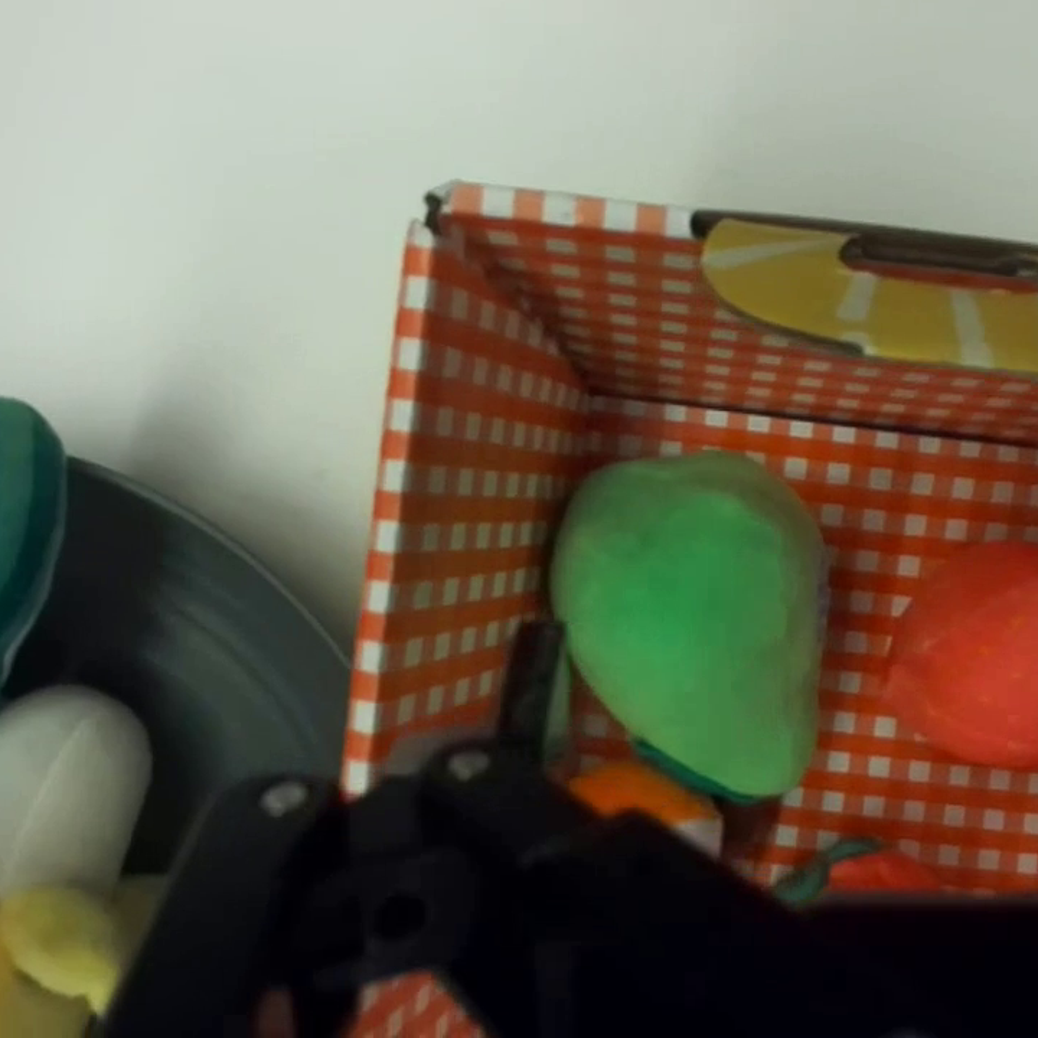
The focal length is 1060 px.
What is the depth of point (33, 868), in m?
0.239
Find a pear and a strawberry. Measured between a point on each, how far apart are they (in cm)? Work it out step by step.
Pear: at (688, 606), depth ≈ 21.7 cm
Strawberry: at (1015, 655), depth ≈ 22.1 cm
Difference in the image plane ≈ 6.9 cm
Depth difference = 22.1 - 21.7 = 0.4 cm
Total distance = sqrt(difference in the image plane^2 + depth difference^2) = sqrt(6.9^2 + 0.4^2) = 6.9 cm
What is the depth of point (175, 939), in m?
0.089
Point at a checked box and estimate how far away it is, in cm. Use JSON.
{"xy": [482, 548], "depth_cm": 21.8}
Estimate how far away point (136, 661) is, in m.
0.283
